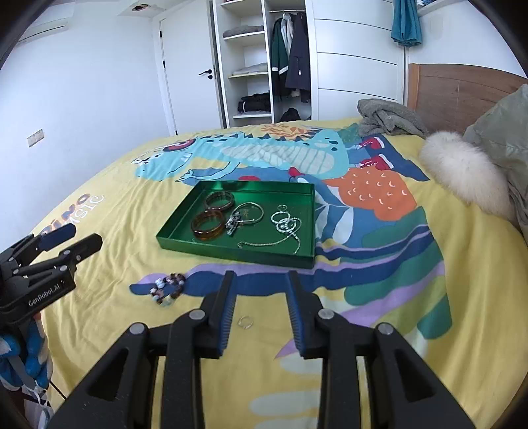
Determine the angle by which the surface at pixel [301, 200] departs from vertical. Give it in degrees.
Roughly 87°

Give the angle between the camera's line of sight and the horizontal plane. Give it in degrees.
Roughly 38°

